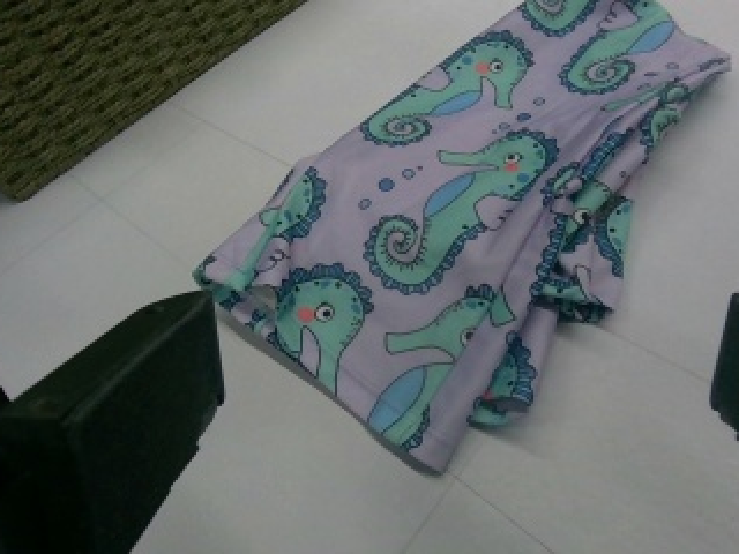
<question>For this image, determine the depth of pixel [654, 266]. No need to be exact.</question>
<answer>Somewhere near 23 cm.</answer>
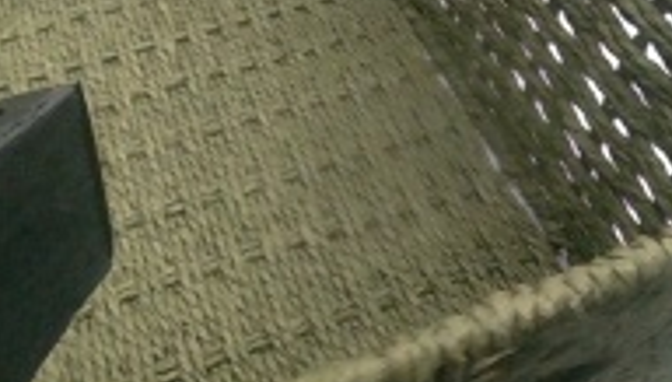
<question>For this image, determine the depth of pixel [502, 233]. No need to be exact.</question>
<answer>Somewhere near 23 cm.</answer>
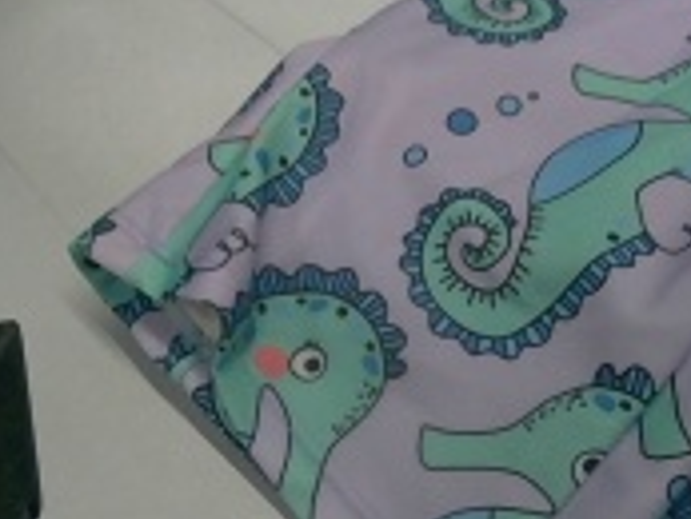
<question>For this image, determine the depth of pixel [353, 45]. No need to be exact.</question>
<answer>Somewhere near 25 cm.</answer>
